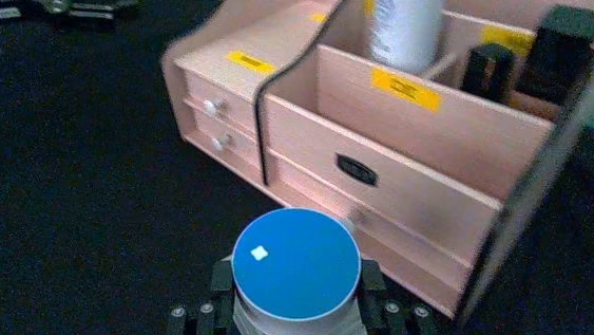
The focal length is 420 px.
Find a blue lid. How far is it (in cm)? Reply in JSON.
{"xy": [297, 264], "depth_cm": 14.8}
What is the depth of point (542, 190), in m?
0.28
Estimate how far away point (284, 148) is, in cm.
30.1
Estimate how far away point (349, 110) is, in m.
0.31
